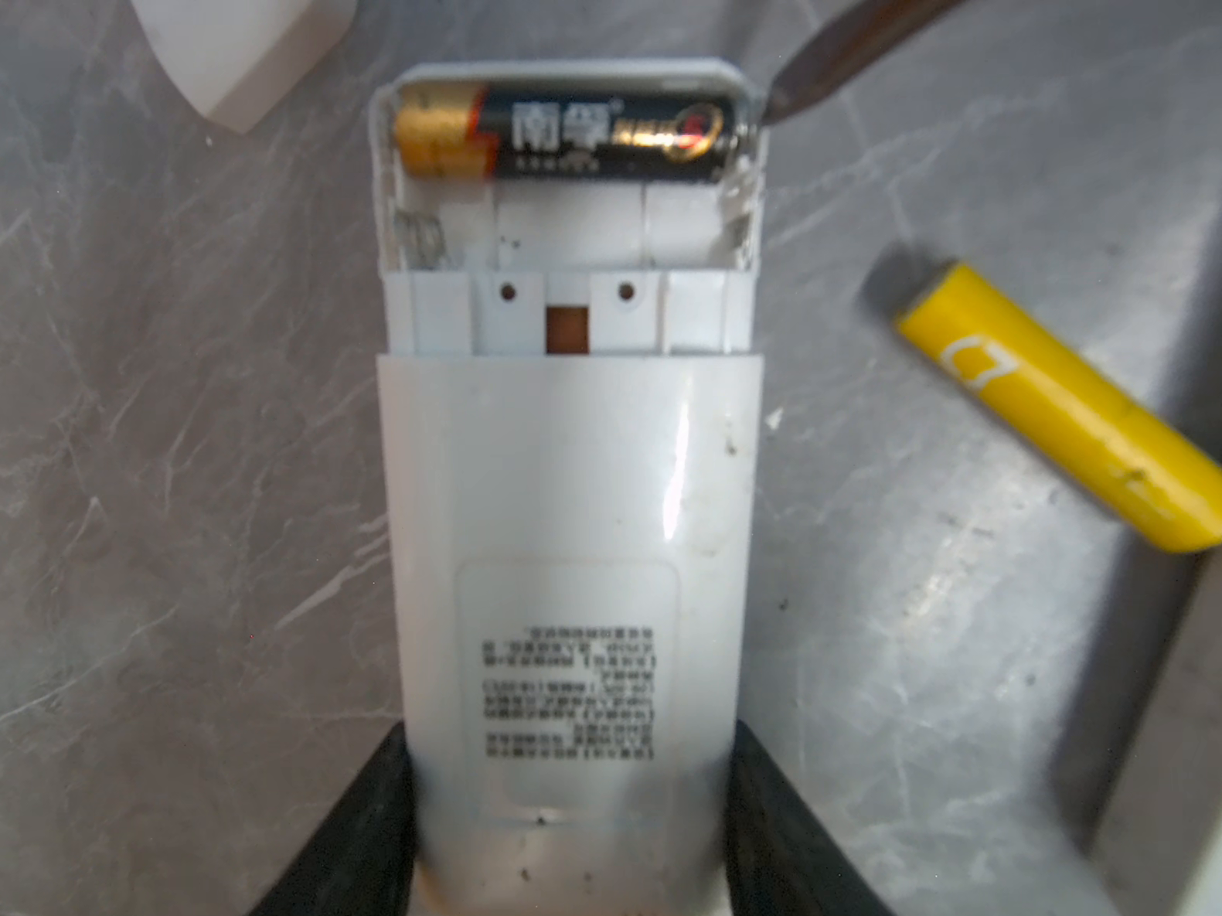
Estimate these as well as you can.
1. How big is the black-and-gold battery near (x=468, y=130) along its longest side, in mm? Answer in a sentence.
At its longest, the black-and-gold battery near (x=468, y=130) measures roughly 45 mm.
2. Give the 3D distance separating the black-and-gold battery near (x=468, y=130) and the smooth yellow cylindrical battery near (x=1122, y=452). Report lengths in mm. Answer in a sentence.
The distance from the black-and-gold battery near (x=468, y=130) to the smooth yellow cylindrical battery near (x=1122, y=452) is 88 mm.
